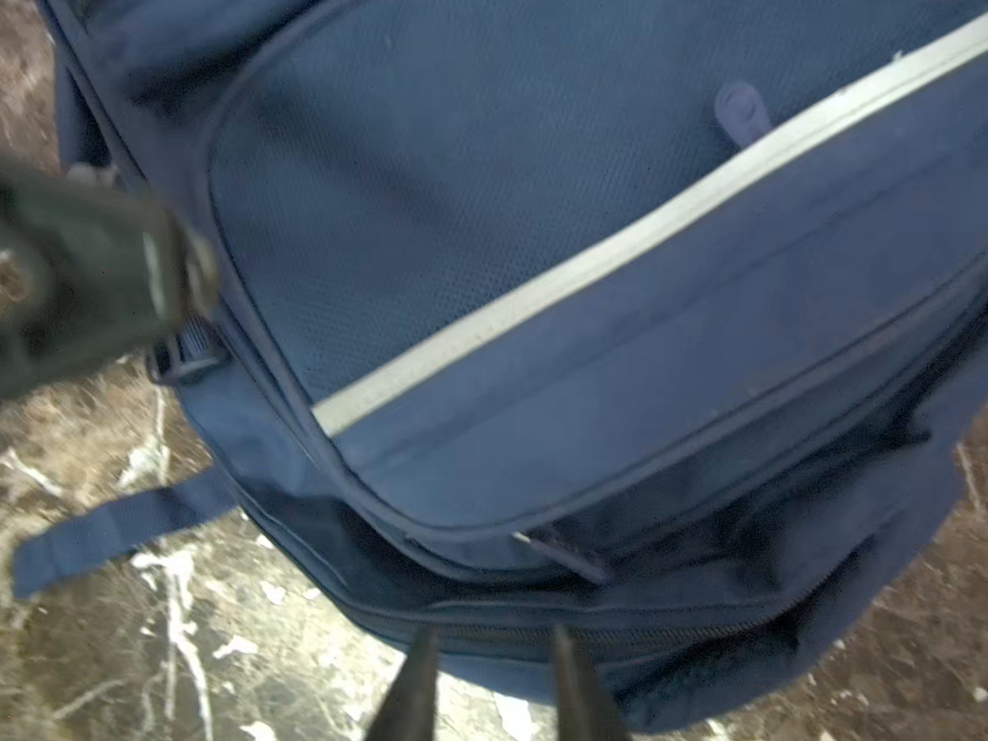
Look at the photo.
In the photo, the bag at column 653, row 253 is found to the right of the gripper.
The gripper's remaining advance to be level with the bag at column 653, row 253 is 2 inches.
